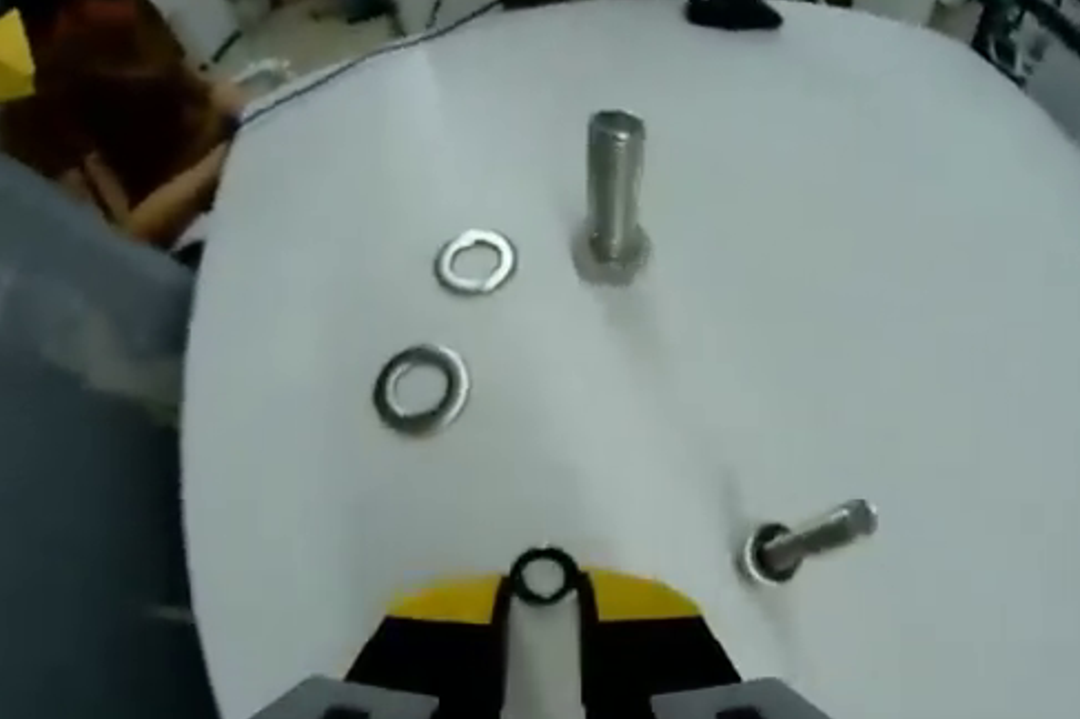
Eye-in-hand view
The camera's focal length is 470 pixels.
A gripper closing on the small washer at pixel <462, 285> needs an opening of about 3.5 cm.
